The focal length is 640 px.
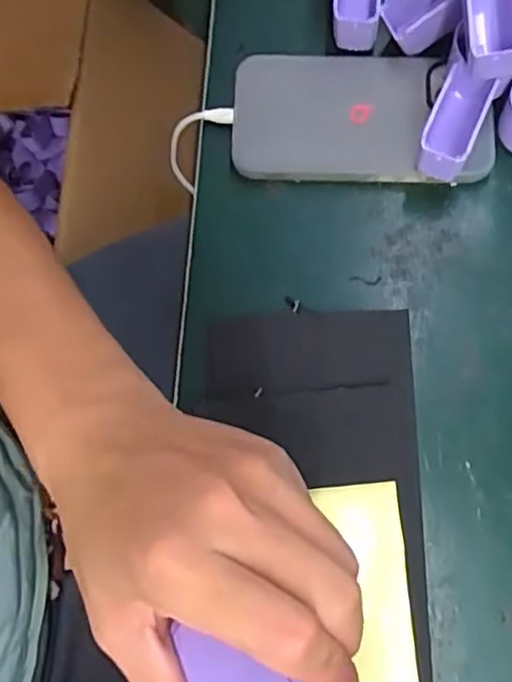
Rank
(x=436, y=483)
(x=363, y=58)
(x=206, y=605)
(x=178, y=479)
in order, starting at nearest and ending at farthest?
1. (x=206, y=605)
2. (x=178, y=479)
3. (x=436, y=483)
4. (x=363, y=58)

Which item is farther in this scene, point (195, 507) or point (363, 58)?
point (363, 58)

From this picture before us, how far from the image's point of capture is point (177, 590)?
18.8 cm

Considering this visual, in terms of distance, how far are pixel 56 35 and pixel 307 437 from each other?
2.100 ft

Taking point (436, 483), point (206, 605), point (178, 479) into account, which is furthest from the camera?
point (436, 483)

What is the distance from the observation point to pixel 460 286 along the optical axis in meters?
0.349

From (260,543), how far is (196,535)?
0.020 meters

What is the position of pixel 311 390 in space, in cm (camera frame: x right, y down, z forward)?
(3.1, 2.6, 33.8)

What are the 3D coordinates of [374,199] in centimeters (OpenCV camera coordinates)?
(7.2, -8.4, 37.1)

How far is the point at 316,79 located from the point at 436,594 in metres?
0.293

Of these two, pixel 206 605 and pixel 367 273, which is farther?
pixel 367 273

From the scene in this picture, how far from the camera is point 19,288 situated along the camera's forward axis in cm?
28.8

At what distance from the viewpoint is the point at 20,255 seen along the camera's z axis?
29.7cm

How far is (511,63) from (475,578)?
0.894 feet

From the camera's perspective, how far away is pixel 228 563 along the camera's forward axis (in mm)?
191

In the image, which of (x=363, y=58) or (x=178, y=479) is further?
(x=363, y=58)

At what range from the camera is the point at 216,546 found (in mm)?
193

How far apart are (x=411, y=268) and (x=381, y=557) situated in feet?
0.519

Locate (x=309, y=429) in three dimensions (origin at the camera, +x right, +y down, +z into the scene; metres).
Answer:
(0.030, 0.046, 0.333)

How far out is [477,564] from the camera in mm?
319

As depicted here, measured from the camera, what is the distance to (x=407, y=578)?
32.0 centimetres

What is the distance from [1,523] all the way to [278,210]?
0.252 metres

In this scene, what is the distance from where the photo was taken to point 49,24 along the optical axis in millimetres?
759
